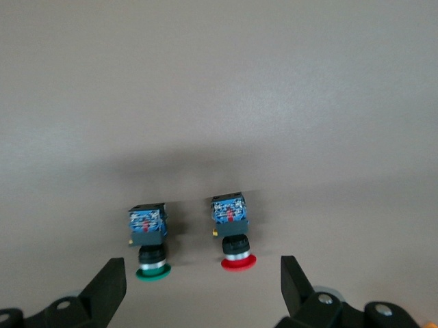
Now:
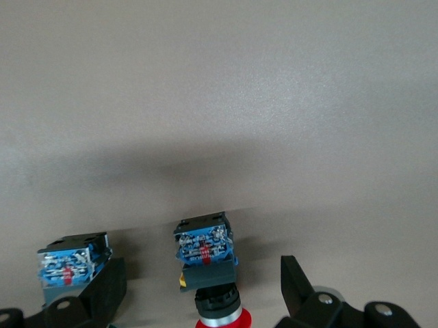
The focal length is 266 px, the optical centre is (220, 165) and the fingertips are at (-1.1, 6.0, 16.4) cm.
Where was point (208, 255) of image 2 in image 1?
[231, 216]
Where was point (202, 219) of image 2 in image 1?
[228, 195]
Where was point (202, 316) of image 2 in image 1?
[225, 253]
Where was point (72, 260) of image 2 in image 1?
[148, 217]
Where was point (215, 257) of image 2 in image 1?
[235, 217]
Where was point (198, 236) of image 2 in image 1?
[226, 204]
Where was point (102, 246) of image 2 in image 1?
[163, 211]
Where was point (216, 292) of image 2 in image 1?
[235, 239]
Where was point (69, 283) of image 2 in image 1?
[146, 230]
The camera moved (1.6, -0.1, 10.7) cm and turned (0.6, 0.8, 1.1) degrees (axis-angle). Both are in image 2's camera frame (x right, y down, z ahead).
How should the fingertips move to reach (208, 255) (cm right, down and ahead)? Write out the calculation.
Same point in image 1: (231, 216)
Lens distortion: small
Corrected for the turn = (231, 216) rotated by (-0.6, -0.8, -1.1) degrees = (228, 219)
Parallax in y = 219 - 255 = -36 px
Pixels from centre = 219 - 165 = 54 px
Depth = (focal length · move down - pixels from centre · move ahead) / parallax = (266 · (-0.1) - 54 · 10.7) / (-36) = (-26.6 - 577.8) / (-36) = -604.4 / (-36) = 16.8 cm
Right of the camera = (x - centre x) · depth / focal length = (208 - 220) · 16.8 / 266 = -0.8 cm
Down from the camera = (y - centre y) · depth / focal length = (255 - 165) · 16.8 / 266 = 5.7 cm
Offset = (right, down, depth) - fingertips = (-0.8, 5.7, 16.8) - (-1.1, 6.0, 16.4) = (0.3, -0.3, 0.4) cm
Would closing now pinch that exact spot? yes
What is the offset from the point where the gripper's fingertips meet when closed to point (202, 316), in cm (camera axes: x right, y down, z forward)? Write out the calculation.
Same point in image 1: (225, 253)
Lens distortion: small
Corrected for the turn = (225, 253) rotated by (-0.6, -0.8, -1.1) degrees = (223, 256)
Parallax in y = 256 - 316 = -60 px
Pixels from centre = 256 - 165 = 91 px
Depth = (focal length · move down - pixels from centre · move ahead) / parallax = (266 · (-0.1) - 91 · 10.7) / (-60) = (-26.6 - 973.7) / (-60) = -1000.3 / (-60) = 16.7 cm
Right of the camera = (x - centre x) · depth / focal length = (202 - 220) · 16.7 / 266 = -1.1 cm
Down from the camera = (y - centre y) · depth / focal length = (316 - 165) · 16.7 / 266 = 9.5 cm
Offset = (right, down, depth) - fingertips = (-1.1, 9.5, 16.7) - (-1.1, 6.0, 16.4) = (0.0, 3.5, 0.3) cm
Would closing now pinch that exact spot? no
